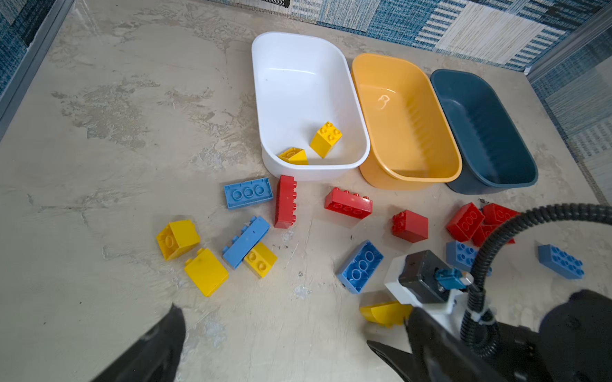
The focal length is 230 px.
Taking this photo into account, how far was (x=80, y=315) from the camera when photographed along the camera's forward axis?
23.7 cm

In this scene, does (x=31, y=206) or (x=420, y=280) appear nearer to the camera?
(x=420, y=280)

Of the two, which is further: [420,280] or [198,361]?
[198,361]

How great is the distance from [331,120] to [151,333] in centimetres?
39.1

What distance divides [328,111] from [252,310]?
0.326 metres

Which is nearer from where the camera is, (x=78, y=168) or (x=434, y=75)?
(x=78, y=168)

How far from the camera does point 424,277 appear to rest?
0.205 m

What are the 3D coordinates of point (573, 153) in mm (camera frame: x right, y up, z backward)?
(706, 93, -634)

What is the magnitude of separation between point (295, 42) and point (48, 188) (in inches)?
15.93

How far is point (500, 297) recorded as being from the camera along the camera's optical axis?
0.382 meters

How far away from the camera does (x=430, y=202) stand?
0.412m

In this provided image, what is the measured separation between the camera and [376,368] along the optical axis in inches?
11.60

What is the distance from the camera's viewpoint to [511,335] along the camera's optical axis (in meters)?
0.205

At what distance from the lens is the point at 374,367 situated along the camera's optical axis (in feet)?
0.966

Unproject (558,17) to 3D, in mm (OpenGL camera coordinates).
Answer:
(629, 406, -590)

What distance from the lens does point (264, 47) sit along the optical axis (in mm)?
385

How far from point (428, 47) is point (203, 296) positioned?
0.756 meters

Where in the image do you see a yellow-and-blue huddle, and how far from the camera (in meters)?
(229, 250), 0.270 meters
